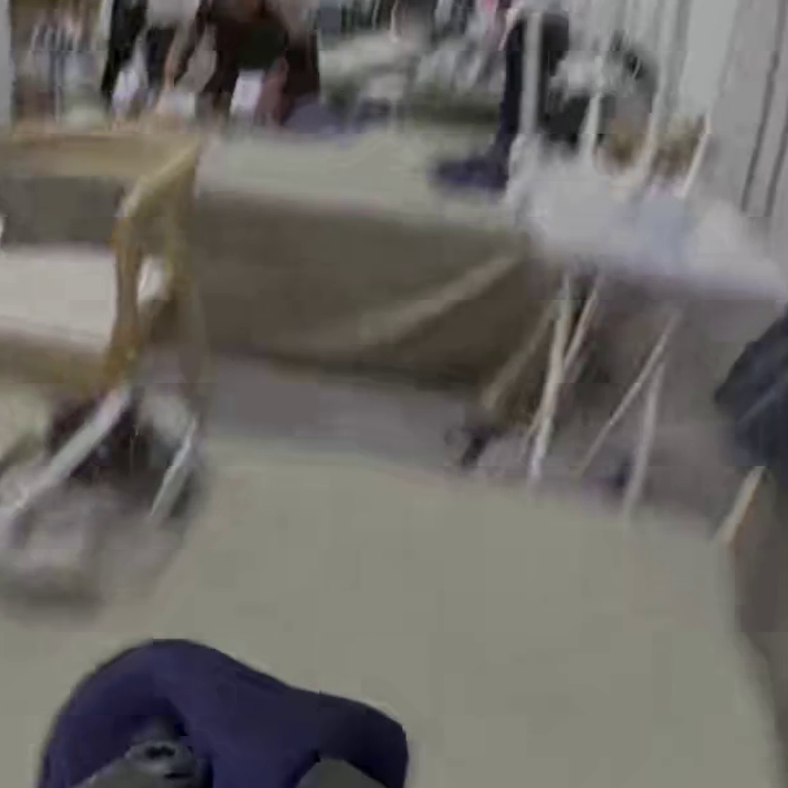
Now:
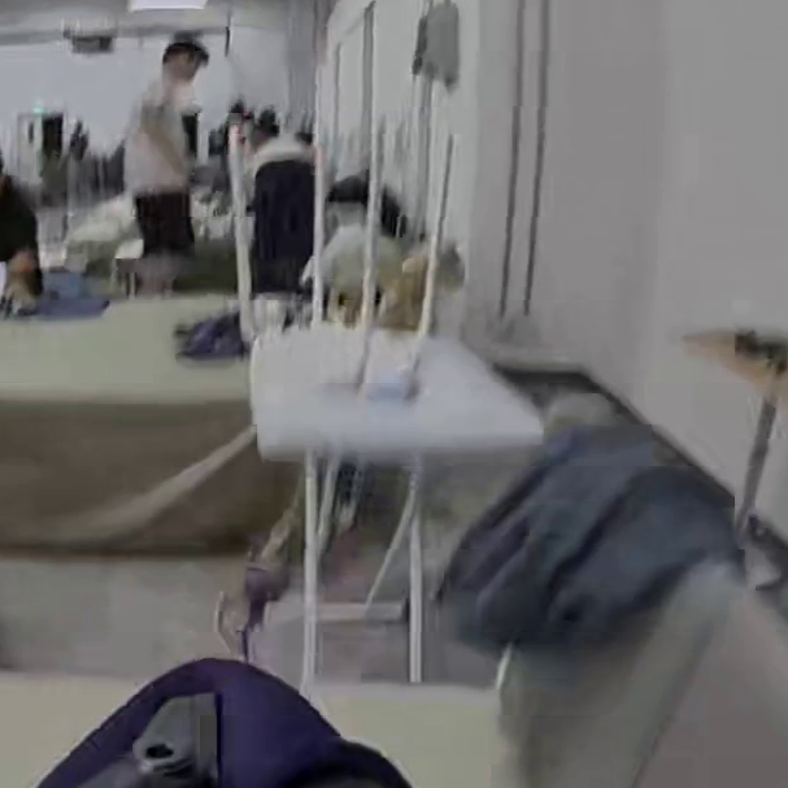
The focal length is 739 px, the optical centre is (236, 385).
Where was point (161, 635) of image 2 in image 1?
[393, 448]
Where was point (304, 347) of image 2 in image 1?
[568, 179]
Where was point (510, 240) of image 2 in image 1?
[767, 117]
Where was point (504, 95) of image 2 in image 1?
out of view
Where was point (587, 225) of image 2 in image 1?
out of view
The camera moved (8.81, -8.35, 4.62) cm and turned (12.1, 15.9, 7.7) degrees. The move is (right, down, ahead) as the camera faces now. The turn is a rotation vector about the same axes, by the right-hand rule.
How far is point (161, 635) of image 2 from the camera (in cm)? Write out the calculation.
In image 1: (393, 448)
Lens distortion: too large to triangulate
Depth ≈ 178.3 cm
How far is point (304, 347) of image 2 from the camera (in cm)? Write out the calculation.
In image 1: (568, 179)
Lens distortion: too large to triangulate
Depth ≈ 130.7 cm
